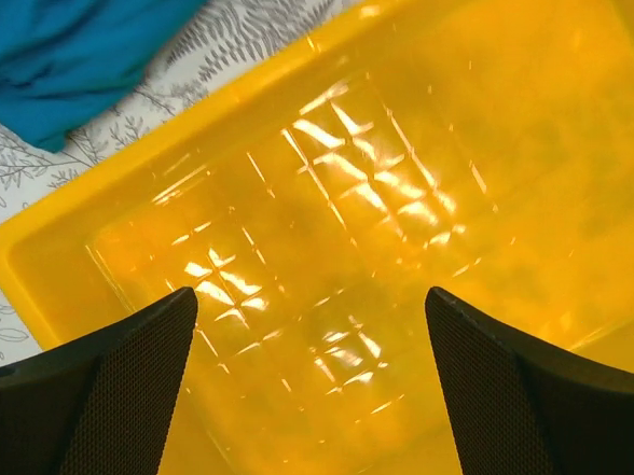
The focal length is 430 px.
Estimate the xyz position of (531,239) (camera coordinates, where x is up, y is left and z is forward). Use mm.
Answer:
(-1, -131, 259)

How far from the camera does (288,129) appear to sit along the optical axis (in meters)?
0.25

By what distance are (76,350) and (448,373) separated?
10.0 centimetres

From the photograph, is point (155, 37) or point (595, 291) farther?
point (595, 291)

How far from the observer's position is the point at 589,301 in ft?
0.86

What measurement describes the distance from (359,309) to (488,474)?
0.545 feet

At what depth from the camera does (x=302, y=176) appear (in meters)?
0.25

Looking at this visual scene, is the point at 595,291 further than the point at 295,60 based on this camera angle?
Yes

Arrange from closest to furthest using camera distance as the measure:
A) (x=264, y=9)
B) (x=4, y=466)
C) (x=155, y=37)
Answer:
1. (x=4, y=466)
2. (x=155, y=37)
3. (x=264, y=9)

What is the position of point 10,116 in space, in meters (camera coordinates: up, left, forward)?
(0.065, 0.166, 0.226)

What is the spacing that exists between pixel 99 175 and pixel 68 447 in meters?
0.15

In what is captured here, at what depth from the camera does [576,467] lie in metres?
0.07

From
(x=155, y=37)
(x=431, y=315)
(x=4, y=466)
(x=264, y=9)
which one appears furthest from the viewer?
(x=264, y=9)

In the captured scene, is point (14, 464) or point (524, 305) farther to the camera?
point (524, 305)

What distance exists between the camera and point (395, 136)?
0.828 feet

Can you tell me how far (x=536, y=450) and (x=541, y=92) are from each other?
234 mm

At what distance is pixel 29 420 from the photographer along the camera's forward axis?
63mm

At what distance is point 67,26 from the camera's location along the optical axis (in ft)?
0.68

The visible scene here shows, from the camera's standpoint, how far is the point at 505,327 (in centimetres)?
10.4

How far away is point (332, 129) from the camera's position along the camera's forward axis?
0.25 m

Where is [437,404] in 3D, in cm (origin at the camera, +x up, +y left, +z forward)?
(-10.7, -7.7, 26.8)

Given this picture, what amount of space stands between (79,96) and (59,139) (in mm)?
27

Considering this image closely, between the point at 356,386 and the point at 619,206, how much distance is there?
0.20m
